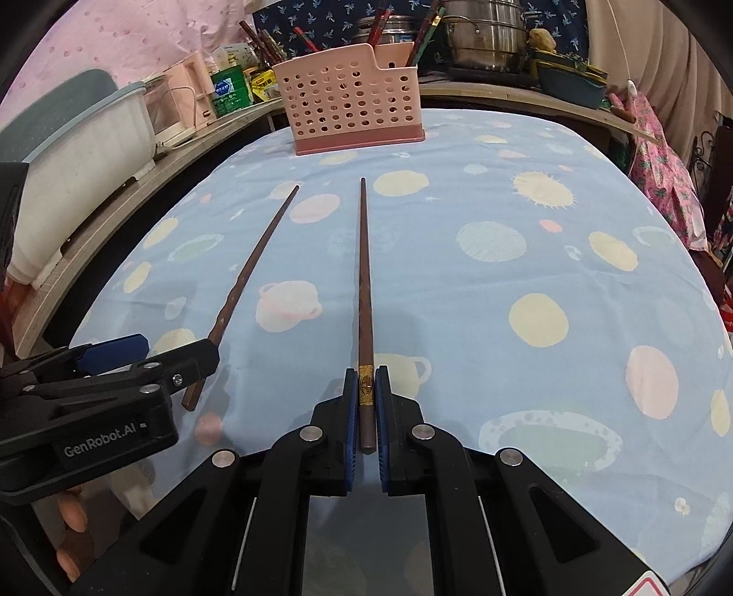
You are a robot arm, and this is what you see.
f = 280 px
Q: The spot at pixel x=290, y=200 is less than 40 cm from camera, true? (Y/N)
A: Y
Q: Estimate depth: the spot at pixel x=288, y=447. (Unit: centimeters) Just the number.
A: 6.7
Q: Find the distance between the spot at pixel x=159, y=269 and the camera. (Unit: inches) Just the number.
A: 9.3
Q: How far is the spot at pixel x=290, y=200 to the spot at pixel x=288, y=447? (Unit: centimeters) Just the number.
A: 24.6
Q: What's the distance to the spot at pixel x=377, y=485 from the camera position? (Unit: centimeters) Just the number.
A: 9.9
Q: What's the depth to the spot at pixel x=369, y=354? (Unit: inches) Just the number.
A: 5.3
